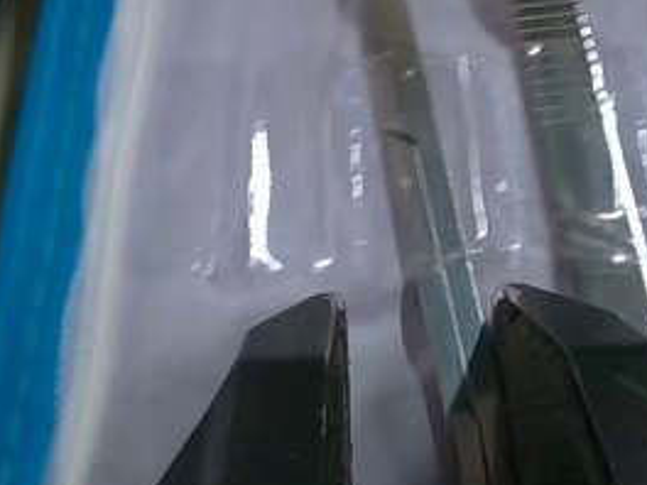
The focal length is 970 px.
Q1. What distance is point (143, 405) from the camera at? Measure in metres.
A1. About 0.101 m from the camera.

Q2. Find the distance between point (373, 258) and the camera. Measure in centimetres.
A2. About 11.2 cm from the camera.

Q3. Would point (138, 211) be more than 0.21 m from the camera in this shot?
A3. No.

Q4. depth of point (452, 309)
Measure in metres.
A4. Looks like 0.106 m.

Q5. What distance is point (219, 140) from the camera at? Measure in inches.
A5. The depth is 4.7 in.

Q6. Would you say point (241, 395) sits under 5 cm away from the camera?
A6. No.

